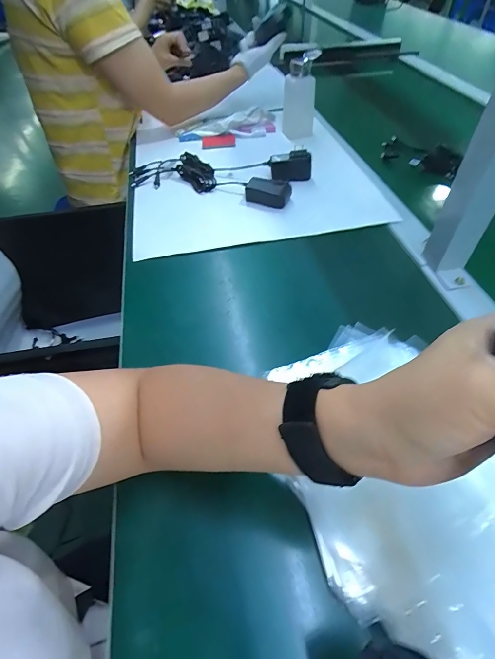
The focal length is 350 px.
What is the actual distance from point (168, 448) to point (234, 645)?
15.4 cm

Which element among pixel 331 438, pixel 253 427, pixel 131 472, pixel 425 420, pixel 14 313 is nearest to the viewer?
pixel 425 420

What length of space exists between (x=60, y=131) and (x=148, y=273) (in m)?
0.435

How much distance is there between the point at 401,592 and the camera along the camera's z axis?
0.821 feet

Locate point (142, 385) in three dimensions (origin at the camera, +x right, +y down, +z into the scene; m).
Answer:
(-0.083, 0.044, 0.274)

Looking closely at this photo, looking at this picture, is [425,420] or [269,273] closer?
[425,420]

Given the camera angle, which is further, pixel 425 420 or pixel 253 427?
pixel 253 427

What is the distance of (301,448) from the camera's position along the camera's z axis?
0.190 m

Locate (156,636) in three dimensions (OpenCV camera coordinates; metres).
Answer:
(-0.068, 0.230, 0.261)

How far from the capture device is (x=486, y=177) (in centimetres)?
37.1

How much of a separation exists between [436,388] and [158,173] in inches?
25.04

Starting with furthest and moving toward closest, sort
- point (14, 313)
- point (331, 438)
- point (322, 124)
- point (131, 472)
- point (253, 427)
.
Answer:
point (14, 313) → point (322, 124) → point (131, 472) → point (253, 427) → point (331, 438)

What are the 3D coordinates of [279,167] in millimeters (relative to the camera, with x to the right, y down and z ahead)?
(57, -285, 612)

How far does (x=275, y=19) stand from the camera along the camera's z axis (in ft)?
2.693

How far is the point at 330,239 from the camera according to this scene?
53.6 centimetres

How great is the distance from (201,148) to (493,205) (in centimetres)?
56.5

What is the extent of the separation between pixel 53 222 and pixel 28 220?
0.154ft

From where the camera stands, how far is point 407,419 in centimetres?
14.7

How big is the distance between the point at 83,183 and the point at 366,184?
61.7cm

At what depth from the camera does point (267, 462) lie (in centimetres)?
22.0

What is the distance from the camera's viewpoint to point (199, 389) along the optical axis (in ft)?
0.844

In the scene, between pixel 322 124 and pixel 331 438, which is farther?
pixel 322 124

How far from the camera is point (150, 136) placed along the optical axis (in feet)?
2.592
